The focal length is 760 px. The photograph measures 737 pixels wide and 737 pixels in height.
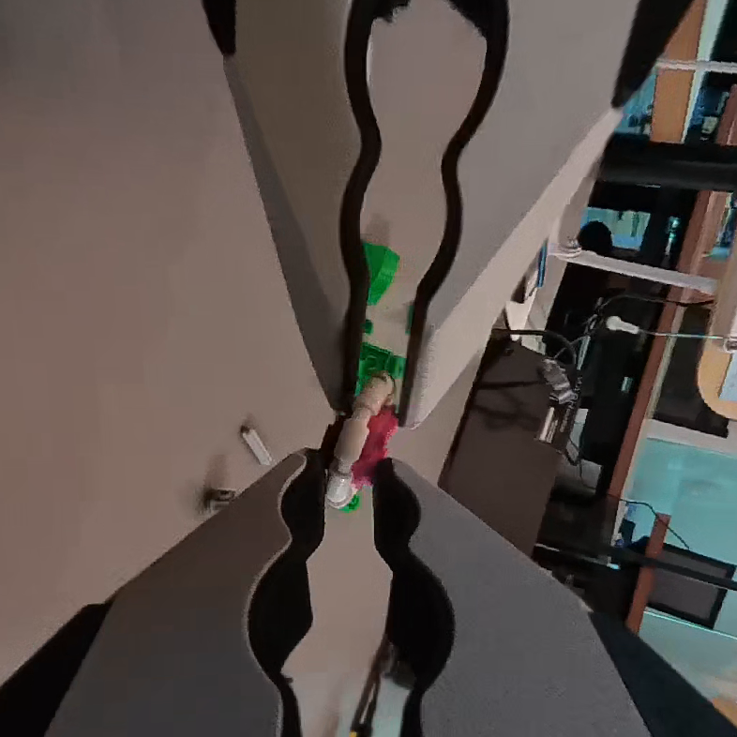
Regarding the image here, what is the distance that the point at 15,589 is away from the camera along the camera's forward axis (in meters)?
0.186

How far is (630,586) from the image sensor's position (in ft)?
5.502

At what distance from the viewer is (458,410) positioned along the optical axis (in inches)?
21.29

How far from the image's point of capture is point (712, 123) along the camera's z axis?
2862 mm

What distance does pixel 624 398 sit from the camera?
192.6 centimetres

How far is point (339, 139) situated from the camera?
135 millimetres

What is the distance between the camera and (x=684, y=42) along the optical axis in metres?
0.731

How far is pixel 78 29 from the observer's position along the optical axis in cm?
18.8

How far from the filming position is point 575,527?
6.731 ft
